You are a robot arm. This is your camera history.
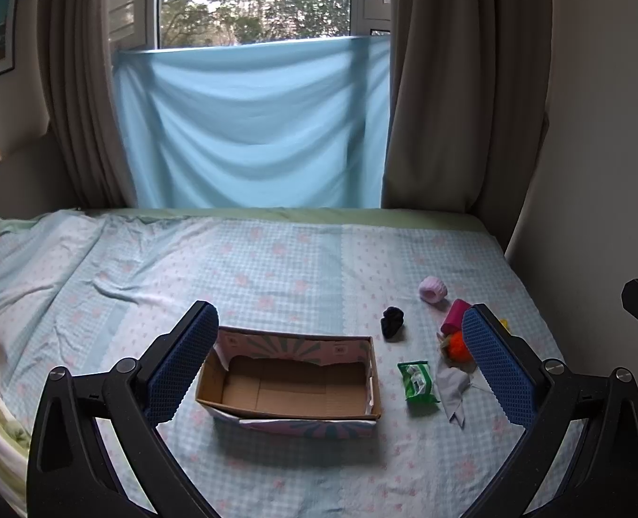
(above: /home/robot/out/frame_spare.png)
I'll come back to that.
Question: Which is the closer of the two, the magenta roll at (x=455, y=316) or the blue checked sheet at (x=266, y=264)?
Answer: magenta roll

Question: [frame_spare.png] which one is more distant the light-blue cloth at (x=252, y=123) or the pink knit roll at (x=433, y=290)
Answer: light-blue cloth

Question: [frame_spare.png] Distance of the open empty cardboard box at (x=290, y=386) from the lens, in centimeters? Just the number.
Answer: 57.6

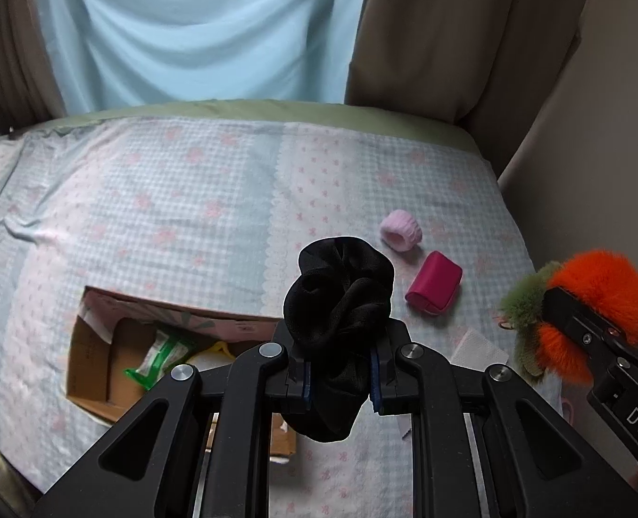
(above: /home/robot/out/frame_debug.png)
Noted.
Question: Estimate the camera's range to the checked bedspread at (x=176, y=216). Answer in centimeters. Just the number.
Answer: 54.2

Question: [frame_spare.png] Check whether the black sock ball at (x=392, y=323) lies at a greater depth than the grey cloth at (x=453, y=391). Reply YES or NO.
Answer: YES.

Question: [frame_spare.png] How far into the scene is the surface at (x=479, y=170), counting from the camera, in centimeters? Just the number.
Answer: 85.4

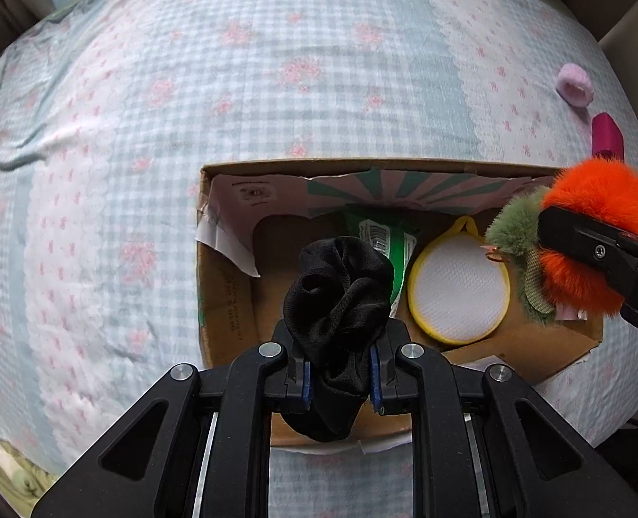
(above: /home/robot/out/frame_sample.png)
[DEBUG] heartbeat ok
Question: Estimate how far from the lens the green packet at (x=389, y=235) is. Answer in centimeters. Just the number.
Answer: 26.2

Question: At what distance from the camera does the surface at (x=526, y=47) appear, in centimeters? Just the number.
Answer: 37.0

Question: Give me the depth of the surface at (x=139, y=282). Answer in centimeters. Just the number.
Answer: 31.0

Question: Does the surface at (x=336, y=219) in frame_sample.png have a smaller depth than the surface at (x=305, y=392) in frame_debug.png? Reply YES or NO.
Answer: NO.

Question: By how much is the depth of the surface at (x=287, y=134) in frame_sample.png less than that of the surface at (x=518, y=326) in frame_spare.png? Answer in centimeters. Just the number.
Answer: 32.3

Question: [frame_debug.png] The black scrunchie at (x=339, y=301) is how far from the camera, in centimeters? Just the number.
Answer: 9.8

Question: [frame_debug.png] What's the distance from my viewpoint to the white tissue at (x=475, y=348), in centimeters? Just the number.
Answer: 44.1

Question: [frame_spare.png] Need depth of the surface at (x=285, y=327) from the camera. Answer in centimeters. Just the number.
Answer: 73.6

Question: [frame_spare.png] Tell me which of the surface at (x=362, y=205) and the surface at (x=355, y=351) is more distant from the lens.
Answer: surface at (x=362, y=205)

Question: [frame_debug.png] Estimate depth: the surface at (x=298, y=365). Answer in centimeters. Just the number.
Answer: 8.7

